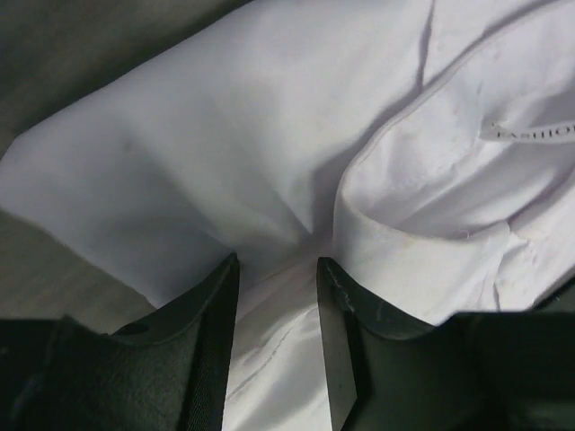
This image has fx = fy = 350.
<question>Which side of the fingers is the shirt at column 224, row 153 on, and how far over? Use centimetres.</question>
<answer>1.7 left</answer>
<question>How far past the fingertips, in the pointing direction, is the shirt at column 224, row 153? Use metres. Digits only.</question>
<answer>0.008</answer>
